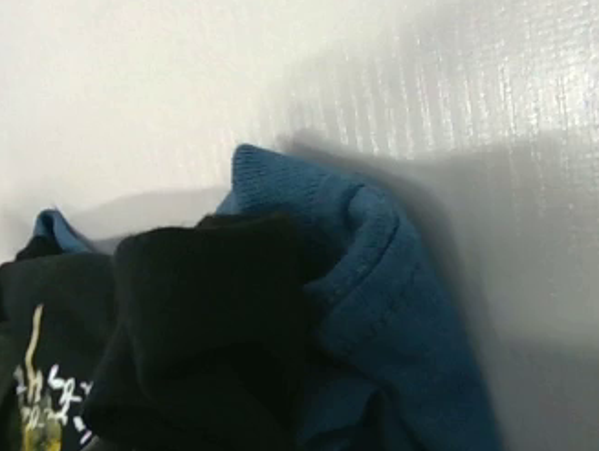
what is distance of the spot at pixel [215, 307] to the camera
0.102 m

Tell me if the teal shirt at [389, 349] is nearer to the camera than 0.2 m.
yes

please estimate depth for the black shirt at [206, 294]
0.102 m

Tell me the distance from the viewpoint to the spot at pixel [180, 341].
0.098 m

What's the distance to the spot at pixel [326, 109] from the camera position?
0.123 m

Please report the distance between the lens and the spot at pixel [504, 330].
0.103 m

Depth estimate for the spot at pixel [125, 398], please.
0.100 m

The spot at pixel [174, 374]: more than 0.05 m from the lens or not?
yes

